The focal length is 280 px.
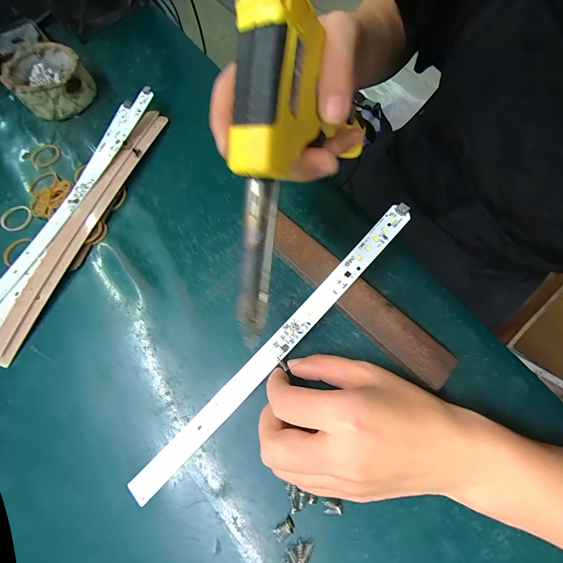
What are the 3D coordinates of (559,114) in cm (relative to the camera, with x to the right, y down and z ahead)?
(16.9, -10.2, 16.7)

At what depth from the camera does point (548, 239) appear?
0.208 meters

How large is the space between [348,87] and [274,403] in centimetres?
18.6

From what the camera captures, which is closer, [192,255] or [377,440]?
[377,440]

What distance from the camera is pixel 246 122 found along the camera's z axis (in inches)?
5.40

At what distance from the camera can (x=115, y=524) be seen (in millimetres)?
195

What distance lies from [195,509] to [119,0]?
612mm

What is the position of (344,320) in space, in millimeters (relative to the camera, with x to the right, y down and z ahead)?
(52, 31, 231)

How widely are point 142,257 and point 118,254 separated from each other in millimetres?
24

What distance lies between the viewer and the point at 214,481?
201 millimetres

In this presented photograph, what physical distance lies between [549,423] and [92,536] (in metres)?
0.316

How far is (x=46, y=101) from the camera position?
0.328 metres

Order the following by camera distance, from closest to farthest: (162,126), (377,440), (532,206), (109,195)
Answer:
1. (377,440)
2. (532,206)
3. (109,195)
4. (162,126)

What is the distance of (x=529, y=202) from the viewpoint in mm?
205

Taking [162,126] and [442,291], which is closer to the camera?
[442,291]

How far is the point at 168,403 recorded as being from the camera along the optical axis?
0.221m

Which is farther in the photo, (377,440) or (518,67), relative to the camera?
(518,67)

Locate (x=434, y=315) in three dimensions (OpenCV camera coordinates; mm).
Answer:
(122, 27, 225)

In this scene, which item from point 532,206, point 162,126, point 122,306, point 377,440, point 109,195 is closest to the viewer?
point 377,440

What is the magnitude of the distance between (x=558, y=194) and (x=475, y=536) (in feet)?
0.745

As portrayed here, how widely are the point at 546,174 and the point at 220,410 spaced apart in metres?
0.280

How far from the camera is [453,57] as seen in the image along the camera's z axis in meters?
0.227

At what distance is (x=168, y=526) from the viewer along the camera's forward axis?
0.636 feet
